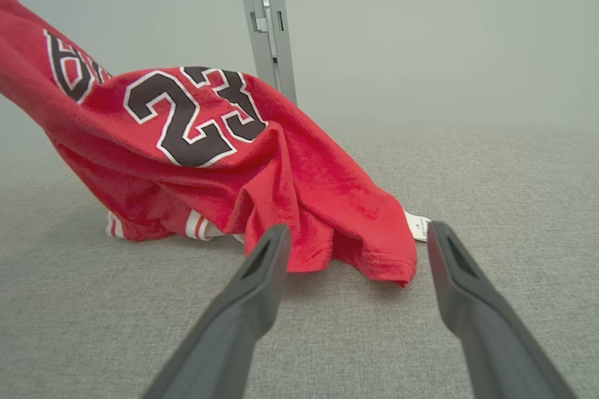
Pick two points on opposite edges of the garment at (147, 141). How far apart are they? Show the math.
Actual size: about 12.8 cm
Endpoints: (115, 219), (178, 67)
Size in pixels = sqrt((178 - 115)^2 + (219 - 67)^2) = 165 px
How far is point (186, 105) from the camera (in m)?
0.248
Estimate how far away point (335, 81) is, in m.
0.748
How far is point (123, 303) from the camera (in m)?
0.232
